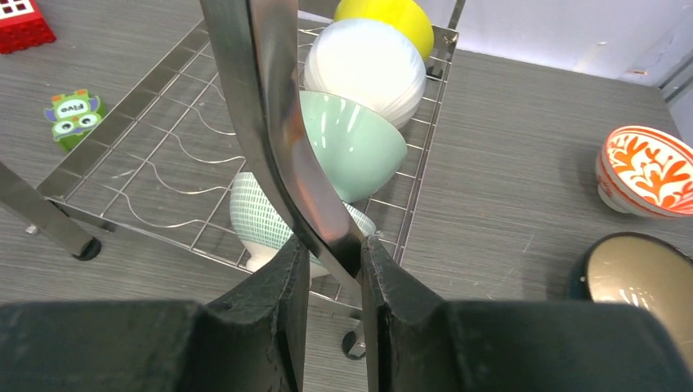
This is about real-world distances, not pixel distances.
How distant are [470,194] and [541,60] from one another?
1.031 ft

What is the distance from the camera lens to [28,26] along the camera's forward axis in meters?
0.433

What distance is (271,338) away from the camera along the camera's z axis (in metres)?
0.065

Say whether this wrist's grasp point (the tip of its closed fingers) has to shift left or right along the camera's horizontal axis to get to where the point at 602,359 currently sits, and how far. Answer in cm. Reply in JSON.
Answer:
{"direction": "right", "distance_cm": 2.6}

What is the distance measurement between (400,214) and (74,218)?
1.029 ft

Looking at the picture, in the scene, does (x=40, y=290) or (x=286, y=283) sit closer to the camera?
(x=286, y=283)

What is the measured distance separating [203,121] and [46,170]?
0.163 metres

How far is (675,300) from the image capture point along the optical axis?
296 mm

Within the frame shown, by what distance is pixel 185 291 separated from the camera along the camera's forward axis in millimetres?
313

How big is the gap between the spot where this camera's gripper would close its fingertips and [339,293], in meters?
0.184

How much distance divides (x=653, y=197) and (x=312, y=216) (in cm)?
46.2

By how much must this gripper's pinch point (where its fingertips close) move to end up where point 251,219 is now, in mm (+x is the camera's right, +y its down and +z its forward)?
(-55, -6, 77)

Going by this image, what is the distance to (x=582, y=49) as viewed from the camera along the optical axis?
530mm

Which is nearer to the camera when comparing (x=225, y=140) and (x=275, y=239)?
(x=275, y=239)

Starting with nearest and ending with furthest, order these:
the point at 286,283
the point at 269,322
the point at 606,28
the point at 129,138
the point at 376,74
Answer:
the point at 269,322
the point at 286,283
the point at 376,74
the point at 129,138
the point at 606,28

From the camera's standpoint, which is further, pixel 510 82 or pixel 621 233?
pixel 510 82

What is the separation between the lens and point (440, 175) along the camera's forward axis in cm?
40.8

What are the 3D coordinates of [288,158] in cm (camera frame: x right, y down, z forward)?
(-1.5, -1.2, 9.7)

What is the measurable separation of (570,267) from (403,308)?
36.8 centimetres

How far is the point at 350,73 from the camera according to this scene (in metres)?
0.290

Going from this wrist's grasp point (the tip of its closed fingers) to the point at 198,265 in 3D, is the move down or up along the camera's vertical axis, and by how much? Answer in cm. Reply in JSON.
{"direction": "down", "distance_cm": 4.3}

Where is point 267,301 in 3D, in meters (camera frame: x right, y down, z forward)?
(-0.017, 0.022, 0.078)

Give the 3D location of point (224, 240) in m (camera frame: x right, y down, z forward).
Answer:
(-0.114, 0.039, 0.341)

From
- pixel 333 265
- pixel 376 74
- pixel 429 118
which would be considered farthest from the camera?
pixel 429 118

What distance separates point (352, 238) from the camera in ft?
0.426

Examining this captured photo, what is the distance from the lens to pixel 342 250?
4.99 inches

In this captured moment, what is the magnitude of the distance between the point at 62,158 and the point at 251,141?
15.43 inches
